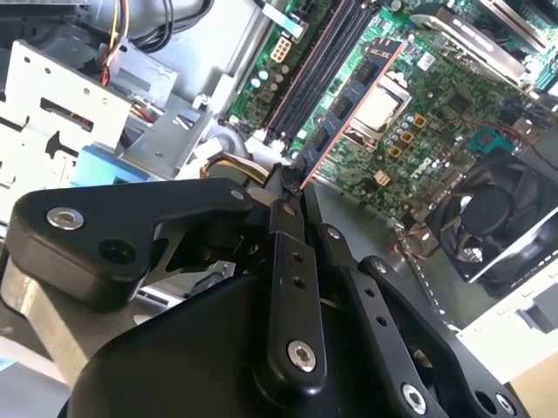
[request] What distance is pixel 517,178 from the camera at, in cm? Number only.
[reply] 26.7
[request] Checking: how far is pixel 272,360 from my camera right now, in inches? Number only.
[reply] 2.3
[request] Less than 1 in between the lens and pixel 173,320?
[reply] No
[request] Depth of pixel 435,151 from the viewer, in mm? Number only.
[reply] 356
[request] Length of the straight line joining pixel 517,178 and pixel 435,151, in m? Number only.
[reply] 0.099
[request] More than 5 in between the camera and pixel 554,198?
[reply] Yes
